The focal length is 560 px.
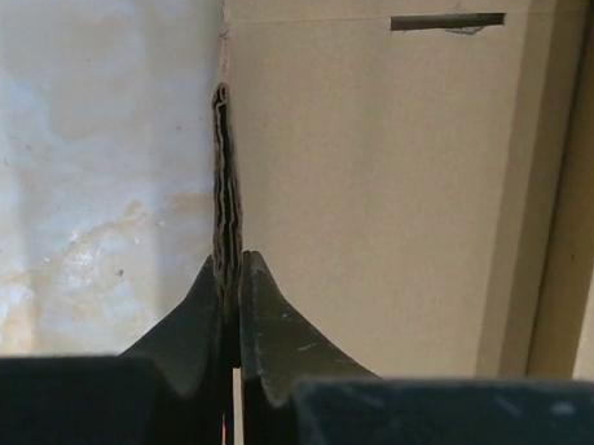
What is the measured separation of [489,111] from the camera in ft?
0.744

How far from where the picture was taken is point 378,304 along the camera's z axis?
0.792 feet

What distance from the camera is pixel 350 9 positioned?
0.196m

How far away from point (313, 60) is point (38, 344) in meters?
0.147

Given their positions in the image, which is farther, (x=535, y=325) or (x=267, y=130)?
(x=535, y=325)

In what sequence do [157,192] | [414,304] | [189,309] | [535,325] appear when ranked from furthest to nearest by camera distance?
[535,325]
[414,304]
[157,192]
[189,309]

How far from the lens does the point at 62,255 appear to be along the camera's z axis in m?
0.196

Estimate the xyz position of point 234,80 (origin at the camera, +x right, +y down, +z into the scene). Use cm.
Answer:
(-2.2, -5.0, 19.3)

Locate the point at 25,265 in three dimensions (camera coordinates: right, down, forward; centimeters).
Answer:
(-9.7, 1.6, 19.2)

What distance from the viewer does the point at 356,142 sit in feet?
0.702

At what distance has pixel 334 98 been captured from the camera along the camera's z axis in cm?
20.6

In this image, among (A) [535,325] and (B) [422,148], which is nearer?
(B) [422,148]

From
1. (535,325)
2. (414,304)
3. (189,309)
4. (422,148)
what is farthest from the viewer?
(535,325)

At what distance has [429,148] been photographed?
224mm

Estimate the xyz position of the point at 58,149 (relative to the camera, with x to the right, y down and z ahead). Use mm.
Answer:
(-81, -25, 182)

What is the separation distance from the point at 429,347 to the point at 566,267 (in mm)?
67

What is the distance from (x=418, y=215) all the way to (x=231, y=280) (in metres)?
0.130

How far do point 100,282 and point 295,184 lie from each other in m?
0.082

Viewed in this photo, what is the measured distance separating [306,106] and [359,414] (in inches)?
7.03

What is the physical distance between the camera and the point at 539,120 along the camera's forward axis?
9.26 inches

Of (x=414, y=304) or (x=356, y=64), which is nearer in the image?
(x=356, y=64)

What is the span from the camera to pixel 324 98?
0.671 feet

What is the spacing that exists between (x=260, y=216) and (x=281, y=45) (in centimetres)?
6.3
